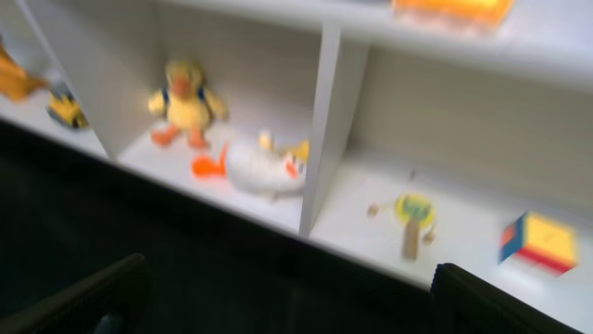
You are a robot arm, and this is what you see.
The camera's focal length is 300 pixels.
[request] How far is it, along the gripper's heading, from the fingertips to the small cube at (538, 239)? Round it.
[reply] 9 inches.
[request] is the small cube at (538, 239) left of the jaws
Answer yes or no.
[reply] No.
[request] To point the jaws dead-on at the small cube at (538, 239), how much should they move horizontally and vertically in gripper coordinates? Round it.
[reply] 12 inches to the right, 7 inches down.
